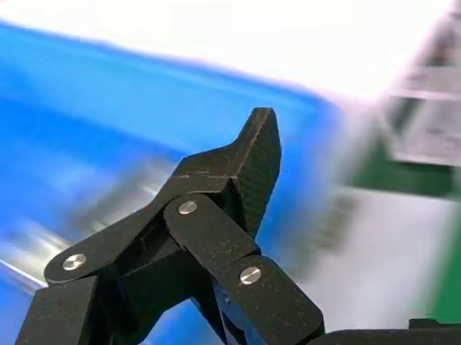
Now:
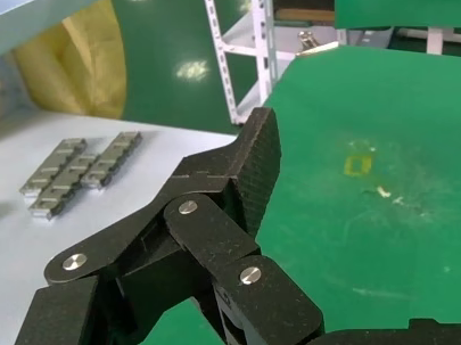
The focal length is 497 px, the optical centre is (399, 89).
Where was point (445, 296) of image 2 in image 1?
out of view
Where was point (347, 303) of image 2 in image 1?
out of view
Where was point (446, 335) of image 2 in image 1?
on the gripper
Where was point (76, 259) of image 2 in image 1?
on the gripper
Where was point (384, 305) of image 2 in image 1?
out of view
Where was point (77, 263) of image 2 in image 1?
on the gripper
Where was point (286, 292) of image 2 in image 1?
on the gripper
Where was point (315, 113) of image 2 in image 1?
out of view
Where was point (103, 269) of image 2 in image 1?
on the gripper
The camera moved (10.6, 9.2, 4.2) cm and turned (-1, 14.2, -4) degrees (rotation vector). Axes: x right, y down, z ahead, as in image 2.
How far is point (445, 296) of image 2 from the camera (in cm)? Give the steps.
Same point in image 1: out of view, so can't triangulate
Depth by eye ≈ 44.4 cm
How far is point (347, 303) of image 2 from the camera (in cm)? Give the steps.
Same point in image 1: out of view, so can't triangulate
Depth by eye ≈ 43.3 cm
